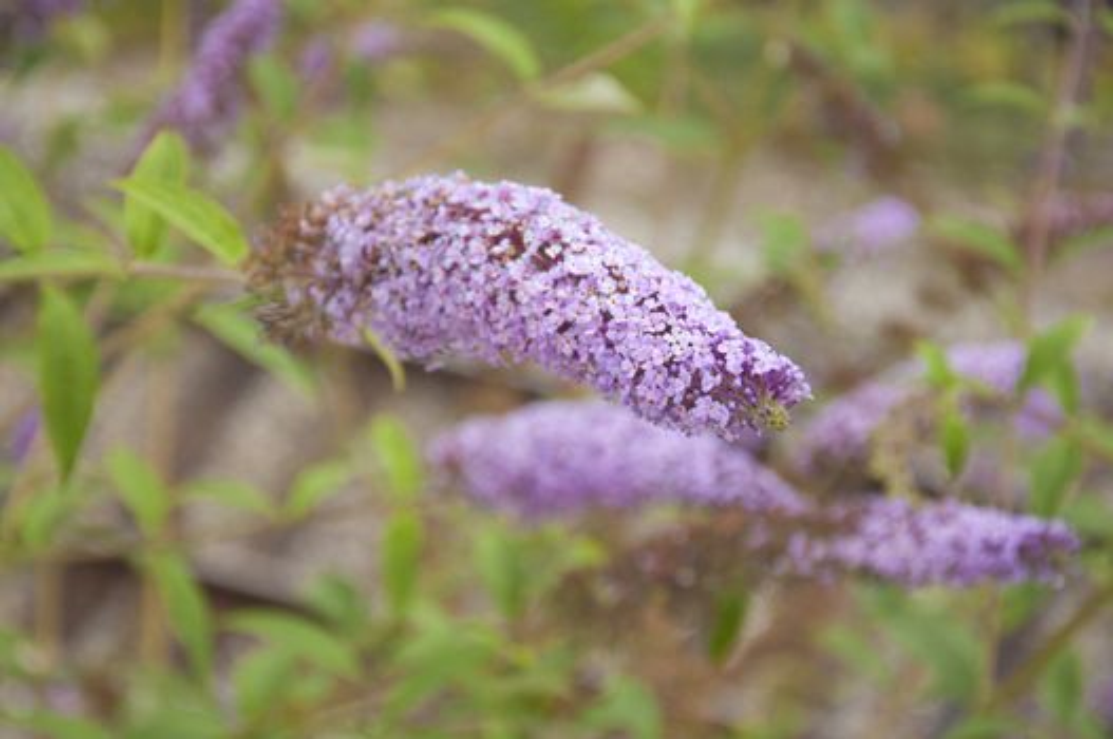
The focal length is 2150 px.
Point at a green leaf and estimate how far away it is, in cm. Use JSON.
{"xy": [66, 374], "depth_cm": 65.8}
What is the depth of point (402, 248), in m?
0.604
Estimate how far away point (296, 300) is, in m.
0.641
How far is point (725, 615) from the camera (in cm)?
80.5
